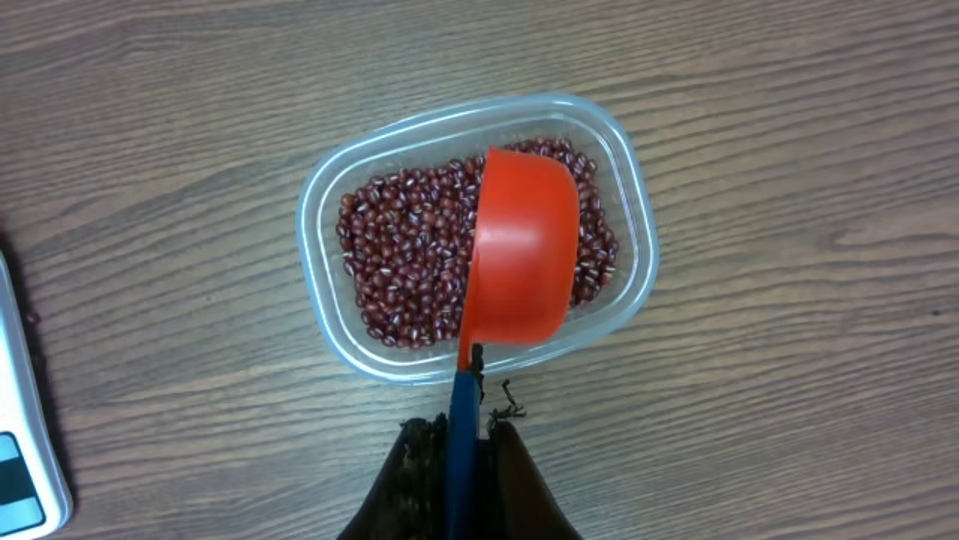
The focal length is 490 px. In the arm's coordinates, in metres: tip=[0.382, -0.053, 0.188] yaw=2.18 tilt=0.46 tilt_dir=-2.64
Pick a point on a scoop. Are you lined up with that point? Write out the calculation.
Scoop: at (528, 215)
Spot straight below the gripper: (461, 347)
Gap right in the image ≈ 0.016 m
Gap up in the image ≈ 0.051 m
Image right, in the arm's axes = (cos(yaw), sin(yaw)) = (cos(2.18), sin(2.18)) = (-0.572, 0.820)
Image up, in the arm's axes = (-sin(yaw), cos(yaw)) = (-0.820, -0.572)
Move = gap right · image right + gap up · image up = 0.016 · (-0.572, 0.820) + 0.051 · (-0.820, -0.572) = (-0.051, -0.016) m
New position = tip + move = (0.382, -0.053) + (-0.051, -0.016) = (0.331, -0.069) m
Length of the move = √((-0.051)² + (-0.016)²) = 0.053 m
Lined up (within 0.02 m)? 0.053 ≥ 0.02, so no
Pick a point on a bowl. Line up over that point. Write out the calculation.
Bowl: at (454, 132)
Spot straight below the gripper: (461, 347)
Gap right in the image ≈ -0.004 m
Gap up in the image ≈ 0.102 m
Image right, in the arm's axes = (cos(yaw), sin(yaw)) = (cos(2.18), sin(2.18)) = (-0.572, 0.820)
Image up, in the arm's axes = (-sin(yaw), cos(yaw)) = (-0.820, -0.572)
Move = gap right · image right + gap up · image up = -0.004 · (-0.572, 0.820) + 0.102 · (-0.820, -0.572) = (-0.081, -0.062) m
New position = tip + move = (0.382, -0.053) + (-0.081, -0.062) = (0.301, -0.115) m
Length of the move = √((-0.081)² + (-0.062)²) = 0.102 m
Lined up before moving (within 0.02 m)? 0.102 ≥ 0.02, so no
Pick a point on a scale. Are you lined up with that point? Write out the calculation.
Scale: at (35, 495)
Spot straight below the gripper: (461, 347)
Gap right in the image ≈ -0.231 m
Gap up in the image ≈ -0.084 m
Image right, in the arm's axes = (cos(yaw), sin(yaw)) = (cos(2.18), sin(2.18)) = (-0.572, 0.820)
Image up, in the arm's axes = (-sin(yaw), cos(yaw)) = (-0.820, -0.572)
Move = gap right · image right + gap up · image up = -0.231 · (-0.572, 0.820) + (-0.084) · (-0.820, -0.572) = (0.201, -0.141) m
New position = tip + move = (0.382, -0.053) + (0.201, -0.141) = (0.583, -0.194) m
Length of the move = √(0.201² + (-0.141)²) = 0.246 m
Lined up (within 0.02 m)? 0.246 ≥ 0.02, so no
